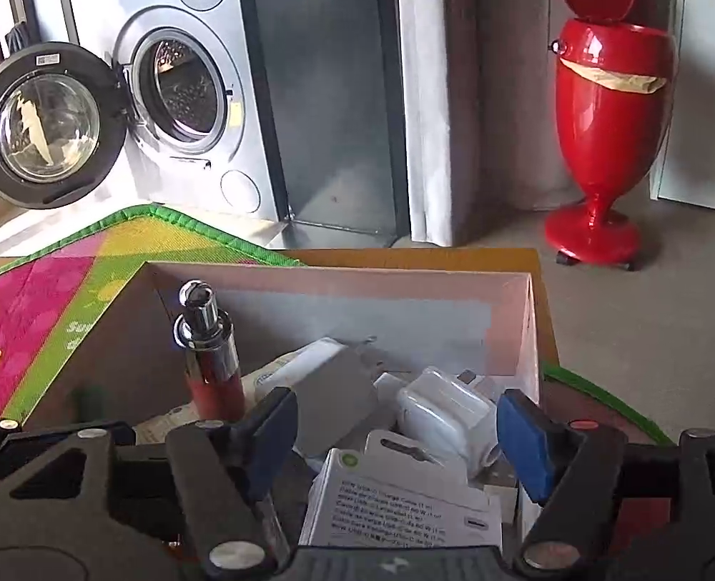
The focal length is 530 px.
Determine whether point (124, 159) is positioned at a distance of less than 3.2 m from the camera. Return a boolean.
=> true
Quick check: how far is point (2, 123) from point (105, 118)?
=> ~0.33 m
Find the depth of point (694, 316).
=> ~1.01 m
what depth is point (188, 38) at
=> ~1.22 m
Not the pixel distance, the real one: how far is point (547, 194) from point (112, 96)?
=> ~1.29 m
